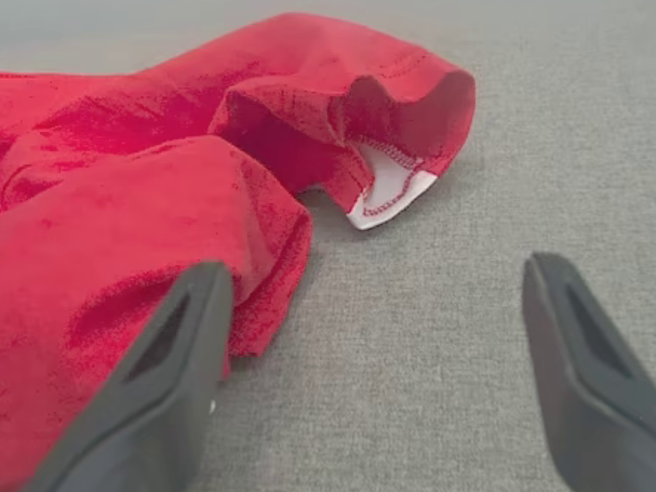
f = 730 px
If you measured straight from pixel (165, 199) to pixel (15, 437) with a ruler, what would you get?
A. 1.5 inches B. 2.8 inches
B.
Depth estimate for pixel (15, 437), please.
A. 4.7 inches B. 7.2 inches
B.
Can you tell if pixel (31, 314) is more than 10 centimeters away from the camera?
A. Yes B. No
A.
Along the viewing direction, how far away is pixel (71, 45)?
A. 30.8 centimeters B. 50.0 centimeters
B.
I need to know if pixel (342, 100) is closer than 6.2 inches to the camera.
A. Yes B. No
B.
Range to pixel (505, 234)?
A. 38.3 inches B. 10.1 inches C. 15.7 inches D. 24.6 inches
B.
